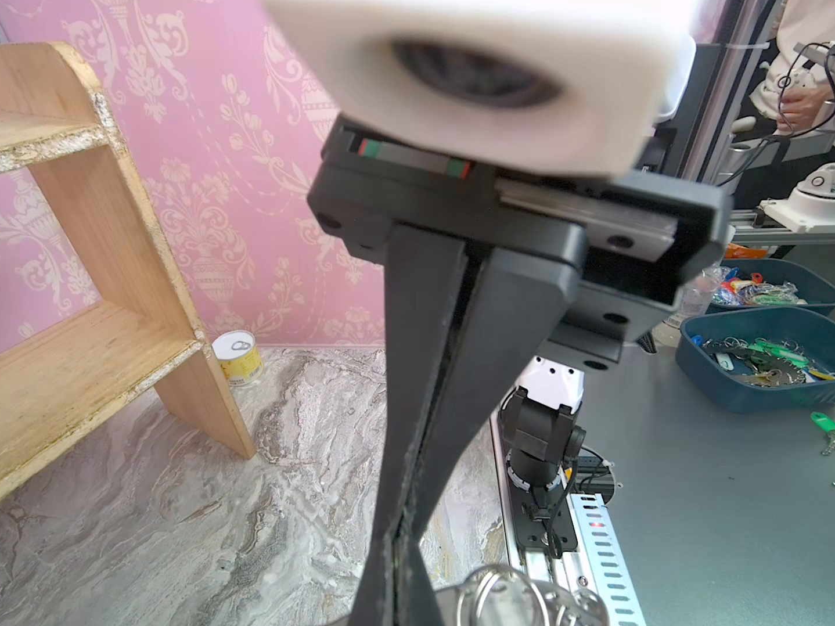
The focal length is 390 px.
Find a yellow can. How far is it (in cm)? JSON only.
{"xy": [236, 351], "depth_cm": 68.3}
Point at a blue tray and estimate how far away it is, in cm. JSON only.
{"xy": [832, 346], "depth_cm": 62.1}
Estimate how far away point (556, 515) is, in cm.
47.7
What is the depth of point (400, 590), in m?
0.08
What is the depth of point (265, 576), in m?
0.46
